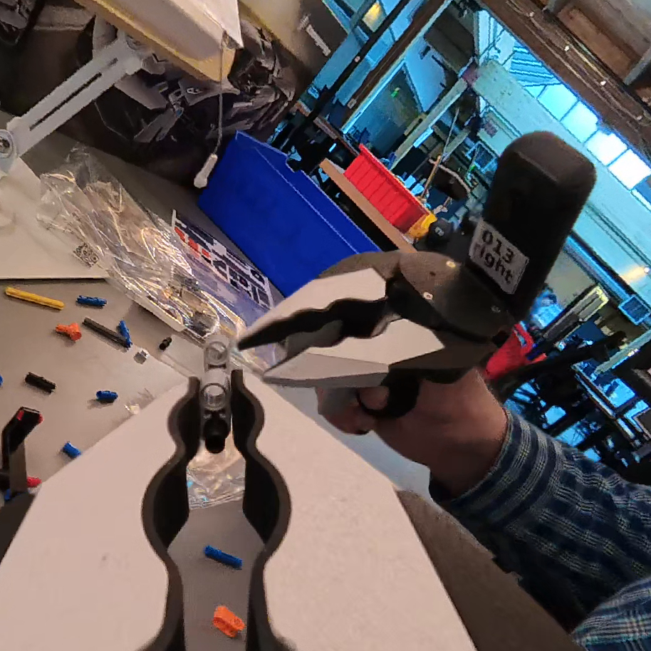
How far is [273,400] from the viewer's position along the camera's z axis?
0.387ft

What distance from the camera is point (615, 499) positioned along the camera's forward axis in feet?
1.405

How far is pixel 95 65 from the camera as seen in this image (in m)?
0.411

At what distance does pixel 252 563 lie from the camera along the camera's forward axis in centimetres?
31.1

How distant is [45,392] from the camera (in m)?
0.291

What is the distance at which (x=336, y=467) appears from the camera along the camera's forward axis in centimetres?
9.9

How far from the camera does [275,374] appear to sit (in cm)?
27.8

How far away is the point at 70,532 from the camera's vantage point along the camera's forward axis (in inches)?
2.98

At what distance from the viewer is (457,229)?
207.9cm
